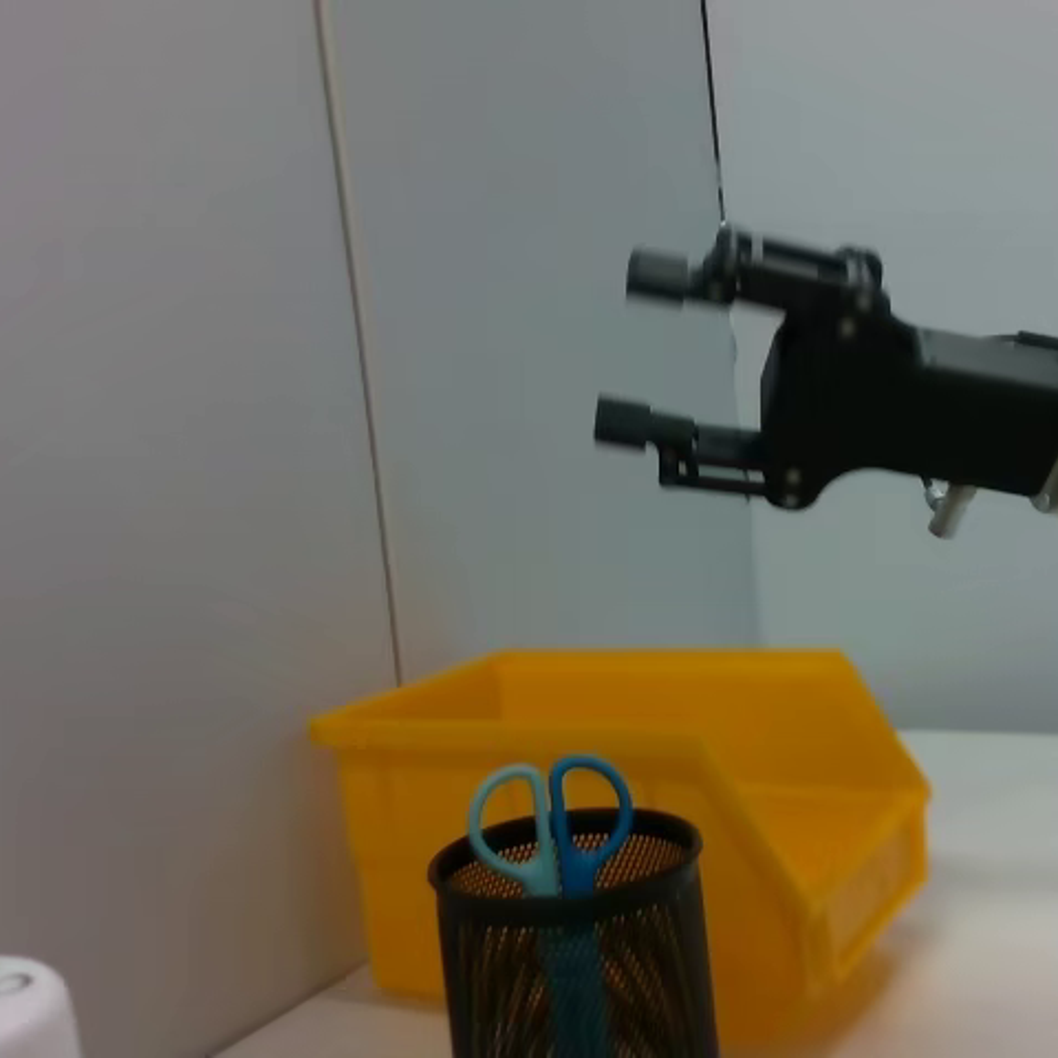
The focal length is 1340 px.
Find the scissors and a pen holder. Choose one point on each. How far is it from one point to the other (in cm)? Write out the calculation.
Scissors: at (556, 871), depth ≈ 41.7 cm
Pen holder: at (600, 975), depth ≈ 36.8 cm
Offset in the image plane ≈ 2.1 cm
Depth offset = 41.7 - 36.8 = 4.9 cm
Straight-line distance = √(offset in the image plane² + depth offset²) = √(2.1² + 4.9²) = 5.3 cm
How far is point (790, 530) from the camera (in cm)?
97.9
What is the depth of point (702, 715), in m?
0.61
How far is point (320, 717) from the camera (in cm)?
55.9
